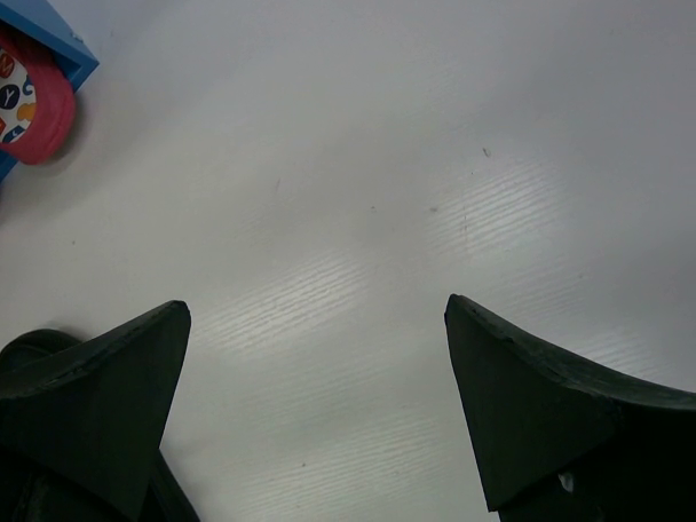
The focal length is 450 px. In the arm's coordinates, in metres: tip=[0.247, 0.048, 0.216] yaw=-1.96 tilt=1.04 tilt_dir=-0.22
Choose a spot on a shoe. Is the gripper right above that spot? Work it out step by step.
Shoe: at (17, 93)
Going straight down, the gripper lands at: (404, 311)
Gap right in the picture ≈ -0.318 m
Gap up in the picture ≈ 0.194 m
Picture right, in the arm's axes = (cos(yaw), sin(yaw)) = (cos(-1.96), sin(-1.96)) = (-0.379, -0.925)
Picture up, in the arm's axes = (-sin(yaw), cos(yaw)) = (0.925, -0.379)
Move = gap right × picture right + gap up × picture up = -0.318 × (-0.379, -0.925) + 0.194 × (0.925, -0.379) = (0.300, 0.221) m
Target = tip + move = (0.247, 0.048) + (0.300, 0.221) = (0.547, 0.269) m
Length of the move = √(0.300² + 0.221²) = 0.373 m
Lined up (within 0.02 m)? 0.373 ≥ 0.02, so no
